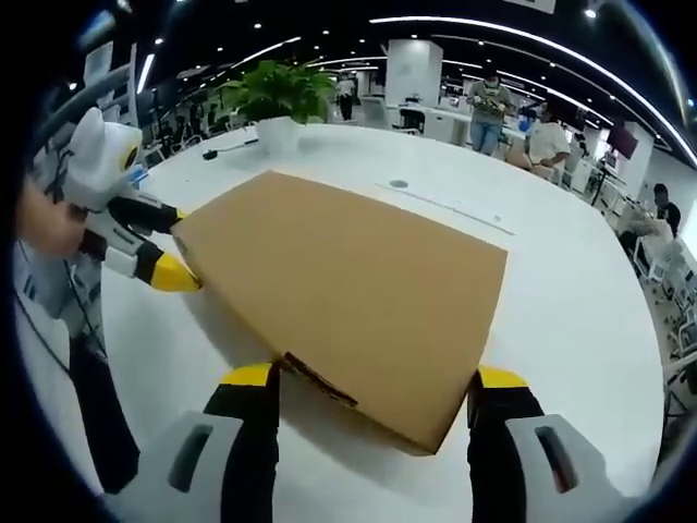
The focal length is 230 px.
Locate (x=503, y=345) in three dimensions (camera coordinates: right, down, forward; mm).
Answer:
(145, 84, 198)

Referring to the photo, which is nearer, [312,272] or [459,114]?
[312,272]

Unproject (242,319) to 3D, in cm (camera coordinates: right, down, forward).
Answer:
(-6.9, 3.1, 11.4)

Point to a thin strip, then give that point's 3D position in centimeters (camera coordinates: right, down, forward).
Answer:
[447,205], at (15.5, -11.4, 40.6)

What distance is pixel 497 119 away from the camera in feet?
6.283

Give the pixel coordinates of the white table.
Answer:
(566,316)

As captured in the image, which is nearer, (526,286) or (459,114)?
(526,286)

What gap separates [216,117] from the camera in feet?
12.616

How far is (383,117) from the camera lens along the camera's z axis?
1873mm

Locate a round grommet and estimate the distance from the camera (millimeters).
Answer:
(398, 183), 466 millimeters

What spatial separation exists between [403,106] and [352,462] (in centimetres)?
372.5

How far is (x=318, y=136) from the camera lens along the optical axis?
84.4cm

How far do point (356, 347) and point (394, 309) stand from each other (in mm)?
28

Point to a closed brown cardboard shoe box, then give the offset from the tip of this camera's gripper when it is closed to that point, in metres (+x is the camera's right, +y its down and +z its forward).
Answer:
[349,283], offset (-0.020, -0.045, 0.002)

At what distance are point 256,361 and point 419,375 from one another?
0.521 ft

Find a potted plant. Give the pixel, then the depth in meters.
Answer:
[282, 98], 0.480 meters

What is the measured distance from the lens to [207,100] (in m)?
3.572

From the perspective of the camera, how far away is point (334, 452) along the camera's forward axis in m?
0.130

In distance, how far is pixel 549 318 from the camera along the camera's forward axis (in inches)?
8.59

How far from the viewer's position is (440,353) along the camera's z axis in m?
0.099

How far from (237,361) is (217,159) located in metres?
0.867

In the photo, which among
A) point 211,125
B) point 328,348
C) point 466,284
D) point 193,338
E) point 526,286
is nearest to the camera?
point 328,348
